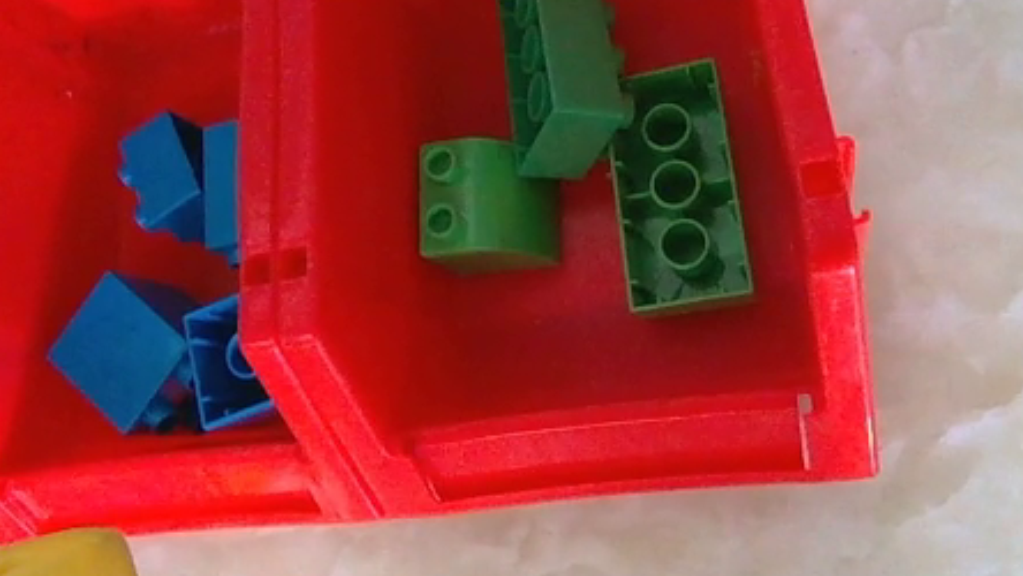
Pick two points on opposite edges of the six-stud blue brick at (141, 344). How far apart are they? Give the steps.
Actual span ≈ 3.9 cm
Opposite edges: (99, 405), (179, 292)
Apparent span = √((179 − 99)² + (405 − 292)²) = 138 px
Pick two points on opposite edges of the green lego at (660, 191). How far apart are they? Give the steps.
Actual span ≈ 3.1 cm
Opposite edges: (617, 199), (733, 179)
Apparent span = √((733 − 617)² + (199 − 179)²) = 118 px
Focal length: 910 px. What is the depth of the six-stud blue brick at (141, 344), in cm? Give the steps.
Depth = focal length × actual span / apparent span = 910 × 3.9 / 138 = 25.7 cm
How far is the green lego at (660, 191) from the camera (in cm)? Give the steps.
Depth = focal length × actual span / apparent span = 910 × 3.1 / 118 = 23.9 cm
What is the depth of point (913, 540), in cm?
22.3
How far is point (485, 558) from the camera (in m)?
0.251
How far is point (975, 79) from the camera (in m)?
0.245
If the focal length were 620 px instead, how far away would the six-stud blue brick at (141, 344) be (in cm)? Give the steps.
Depth = focal length × actual span / apparent span = 620 × 3.9 / 138 = 17.5 cm
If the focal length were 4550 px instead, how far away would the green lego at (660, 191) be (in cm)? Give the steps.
Depth = focal length × actual span / apparent span = 4550 × 3.1 / 118 = 119.5 cm
